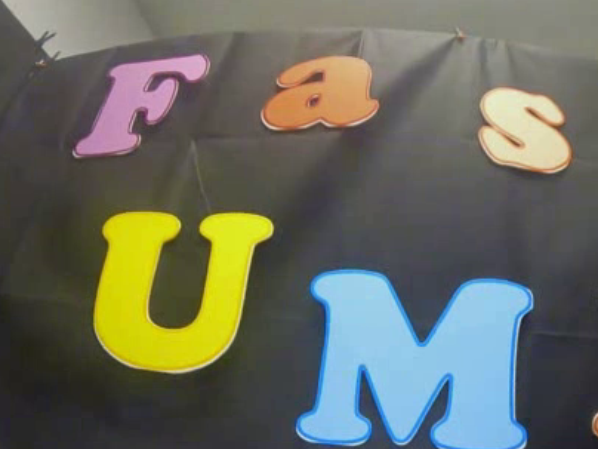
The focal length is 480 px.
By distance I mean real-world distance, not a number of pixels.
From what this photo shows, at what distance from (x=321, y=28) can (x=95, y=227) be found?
0.720 m

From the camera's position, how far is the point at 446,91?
92.6 cm

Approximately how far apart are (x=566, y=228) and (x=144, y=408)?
76.4cm

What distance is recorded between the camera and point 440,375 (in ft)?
2.082

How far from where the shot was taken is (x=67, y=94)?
1.077 m

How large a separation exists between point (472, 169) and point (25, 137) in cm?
97.6

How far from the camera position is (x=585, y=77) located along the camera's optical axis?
0.933 meters

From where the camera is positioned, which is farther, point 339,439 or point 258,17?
point 258,17

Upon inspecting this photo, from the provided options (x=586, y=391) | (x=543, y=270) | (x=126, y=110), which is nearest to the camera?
(x=586, y=391)

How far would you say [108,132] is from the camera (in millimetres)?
982

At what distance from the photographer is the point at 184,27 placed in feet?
7.397

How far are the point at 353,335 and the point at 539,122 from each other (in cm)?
60.3

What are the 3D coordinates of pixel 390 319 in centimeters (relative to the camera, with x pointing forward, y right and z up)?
(68.9, 13.3, -15.8)

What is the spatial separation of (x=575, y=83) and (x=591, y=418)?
808 millimetres

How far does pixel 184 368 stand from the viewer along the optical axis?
0.701m

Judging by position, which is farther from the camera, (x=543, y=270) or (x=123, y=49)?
(x=123, y=49)

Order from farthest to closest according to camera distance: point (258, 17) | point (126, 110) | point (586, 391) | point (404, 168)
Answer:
1. point (258, 17)
2. point (126, 110)
3. point (404, 168)
4. point (586, 391)

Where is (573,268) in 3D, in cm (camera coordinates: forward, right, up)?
(69.0, 43.6, -6.1)

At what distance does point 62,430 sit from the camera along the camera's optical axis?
682mm

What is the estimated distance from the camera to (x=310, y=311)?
0.717 meters

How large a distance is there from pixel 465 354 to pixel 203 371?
1.296ft

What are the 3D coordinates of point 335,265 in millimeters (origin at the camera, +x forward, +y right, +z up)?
(749, 56, -73)

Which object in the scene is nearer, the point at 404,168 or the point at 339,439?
the point at 339,439
